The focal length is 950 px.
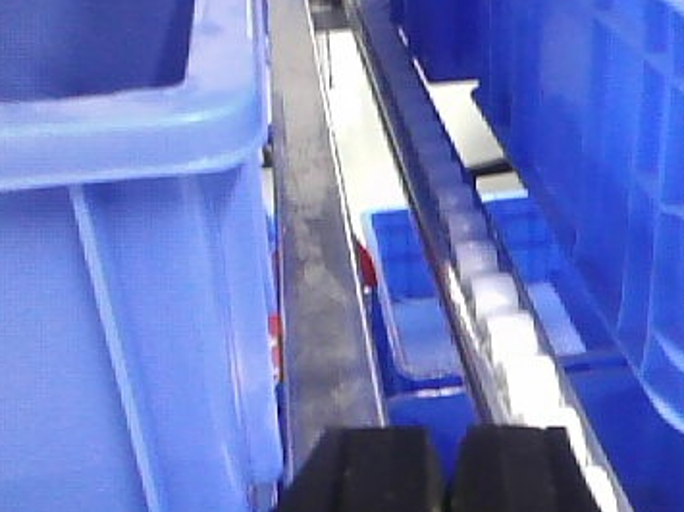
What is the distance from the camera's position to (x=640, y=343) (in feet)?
1.28

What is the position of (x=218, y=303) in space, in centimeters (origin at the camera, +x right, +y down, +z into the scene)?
(-3.2, 1.2, 25.4)

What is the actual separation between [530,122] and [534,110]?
0.036 feet

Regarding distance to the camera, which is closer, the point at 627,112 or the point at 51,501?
the point at 51,501

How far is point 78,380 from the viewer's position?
0.26 meters

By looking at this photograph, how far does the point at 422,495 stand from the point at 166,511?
0.20 m

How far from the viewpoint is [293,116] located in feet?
1.91

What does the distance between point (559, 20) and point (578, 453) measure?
0.711 ft

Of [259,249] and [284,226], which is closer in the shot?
[259,249]

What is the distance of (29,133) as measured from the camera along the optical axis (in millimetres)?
212

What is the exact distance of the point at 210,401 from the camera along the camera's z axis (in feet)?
0.87

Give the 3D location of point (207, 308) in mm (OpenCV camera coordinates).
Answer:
(-34, 13, 249)

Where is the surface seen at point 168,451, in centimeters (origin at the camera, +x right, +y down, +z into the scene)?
(-4.8, 5.4, 27.5)

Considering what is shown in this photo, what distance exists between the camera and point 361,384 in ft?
1.19

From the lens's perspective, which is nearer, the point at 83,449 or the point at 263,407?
the point at 83,449

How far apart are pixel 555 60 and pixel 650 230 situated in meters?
0.14

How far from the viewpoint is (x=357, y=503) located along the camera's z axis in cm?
9.5

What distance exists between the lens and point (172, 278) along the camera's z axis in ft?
0.80

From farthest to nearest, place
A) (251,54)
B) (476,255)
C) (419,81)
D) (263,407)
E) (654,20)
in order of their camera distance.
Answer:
(419,81), (476,255), (654,20), (263,407), (251,54)

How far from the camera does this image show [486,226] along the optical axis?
49.6 centimetres

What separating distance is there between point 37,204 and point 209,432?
0.272 feet

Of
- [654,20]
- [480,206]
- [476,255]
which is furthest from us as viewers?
[480,206]

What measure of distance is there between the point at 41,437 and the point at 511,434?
0.19 metres
